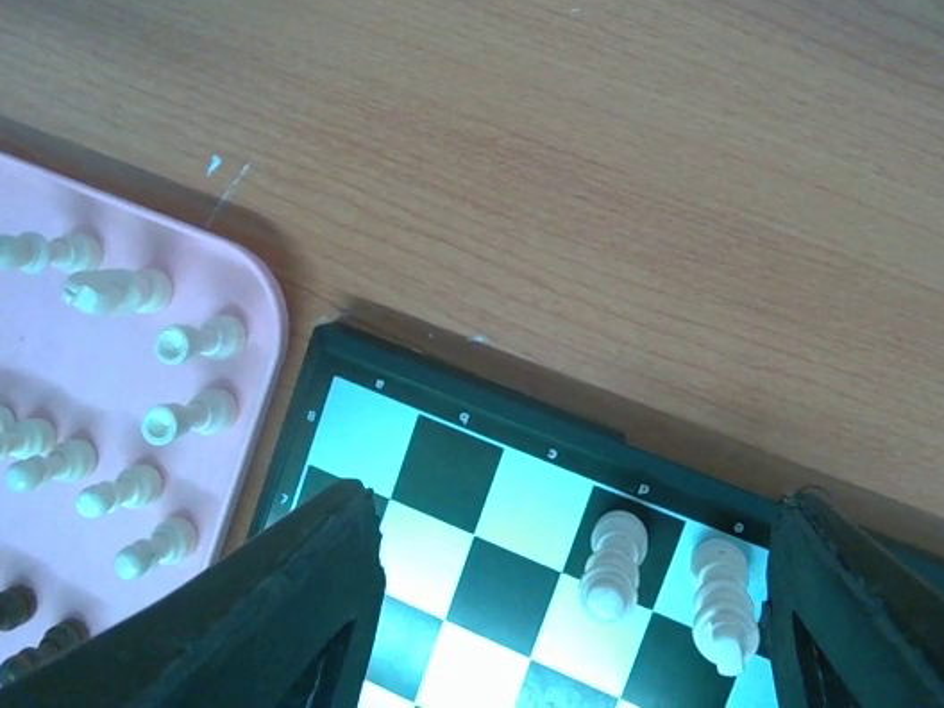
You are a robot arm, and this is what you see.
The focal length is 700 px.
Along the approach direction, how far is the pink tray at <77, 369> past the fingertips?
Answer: 15.4 cm
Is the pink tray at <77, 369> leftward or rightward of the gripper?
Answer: left
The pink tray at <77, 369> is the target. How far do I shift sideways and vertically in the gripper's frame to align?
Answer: left: 19.8 cm, then down: 7.8 cm
